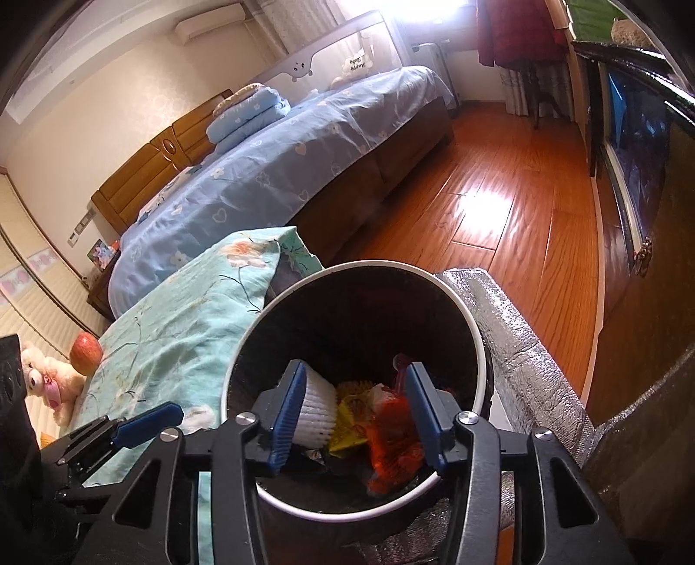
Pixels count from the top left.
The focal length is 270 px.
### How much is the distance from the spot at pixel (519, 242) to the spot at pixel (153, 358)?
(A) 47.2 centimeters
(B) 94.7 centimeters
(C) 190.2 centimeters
B

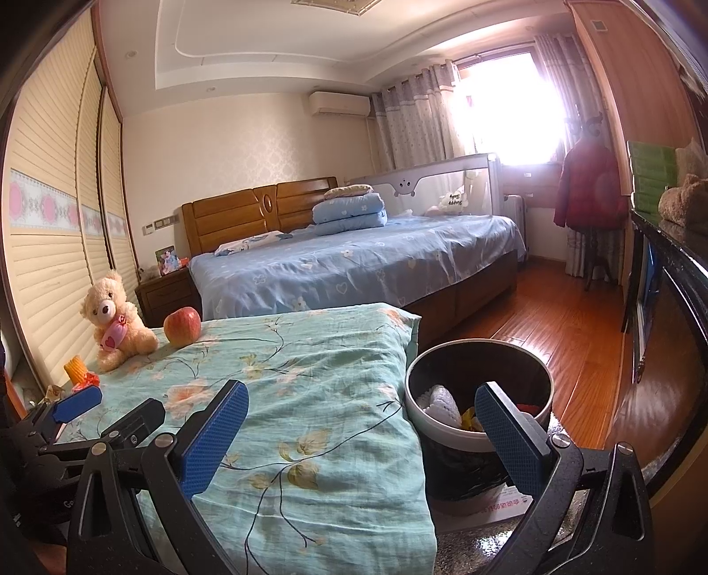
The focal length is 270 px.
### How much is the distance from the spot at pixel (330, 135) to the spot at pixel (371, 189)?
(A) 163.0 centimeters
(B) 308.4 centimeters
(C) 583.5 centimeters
A

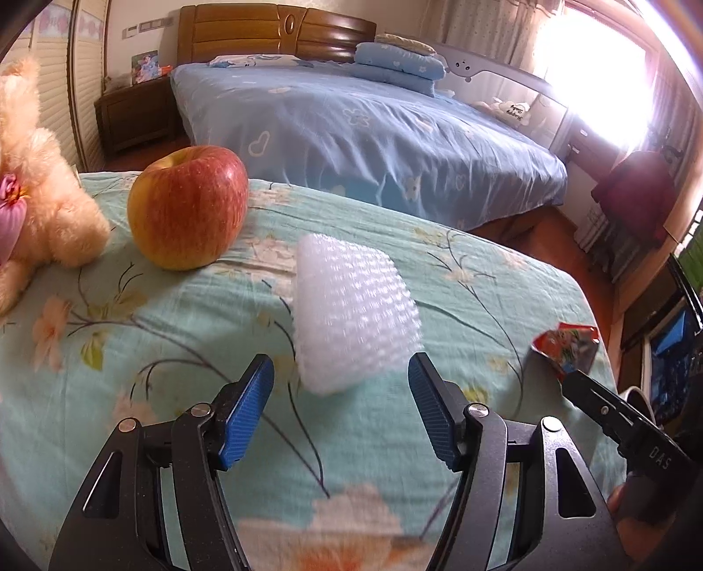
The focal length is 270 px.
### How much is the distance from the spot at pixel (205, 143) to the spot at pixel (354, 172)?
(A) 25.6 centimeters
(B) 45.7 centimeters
A

